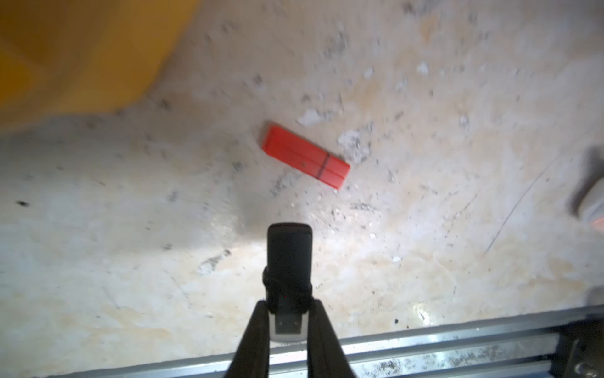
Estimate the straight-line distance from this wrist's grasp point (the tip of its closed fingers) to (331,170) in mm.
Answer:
75

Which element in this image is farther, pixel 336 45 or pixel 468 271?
pixel 468 271

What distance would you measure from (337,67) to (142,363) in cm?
24.5

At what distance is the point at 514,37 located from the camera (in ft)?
0.421

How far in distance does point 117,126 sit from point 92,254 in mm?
82

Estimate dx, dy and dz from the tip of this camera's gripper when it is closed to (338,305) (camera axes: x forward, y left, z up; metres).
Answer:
(0.070, -0.035, -0.034)

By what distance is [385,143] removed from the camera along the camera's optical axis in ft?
0.451

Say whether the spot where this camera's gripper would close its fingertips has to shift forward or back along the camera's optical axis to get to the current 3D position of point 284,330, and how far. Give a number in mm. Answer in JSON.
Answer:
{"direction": "back", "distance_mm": 21}

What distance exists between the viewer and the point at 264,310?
7.7cm

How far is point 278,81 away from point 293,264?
98mm

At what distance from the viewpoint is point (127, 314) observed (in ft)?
0.501

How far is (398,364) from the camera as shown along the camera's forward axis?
0.600ft

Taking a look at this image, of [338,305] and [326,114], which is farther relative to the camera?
[338,305]

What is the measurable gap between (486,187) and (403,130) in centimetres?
7.7

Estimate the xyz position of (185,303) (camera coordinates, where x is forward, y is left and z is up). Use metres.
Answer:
(0.154, 0.079, -0.077)

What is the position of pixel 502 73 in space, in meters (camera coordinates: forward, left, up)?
(0.133, -0.132, 0.069)

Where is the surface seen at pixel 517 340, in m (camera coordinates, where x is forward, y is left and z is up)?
(0.190, -0.202, -0.127)

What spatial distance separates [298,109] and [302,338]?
4.27 inches

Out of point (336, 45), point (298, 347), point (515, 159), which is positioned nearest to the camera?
point (298, 347)

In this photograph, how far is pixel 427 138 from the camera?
0.456 ft

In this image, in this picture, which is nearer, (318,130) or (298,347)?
(298,347)

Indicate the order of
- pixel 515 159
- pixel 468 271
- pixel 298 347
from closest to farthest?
pixel 298 347 < pixel 515 159 < pixel 468 271

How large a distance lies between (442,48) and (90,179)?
0.225 metres

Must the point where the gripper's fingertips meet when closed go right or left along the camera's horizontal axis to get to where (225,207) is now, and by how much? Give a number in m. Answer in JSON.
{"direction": "left", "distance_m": 0.045}

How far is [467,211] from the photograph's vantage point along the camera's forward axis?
0.507ft

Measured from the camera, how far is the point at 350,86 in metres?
0.127

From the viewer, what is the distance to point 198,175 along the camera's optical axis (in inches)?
5.23
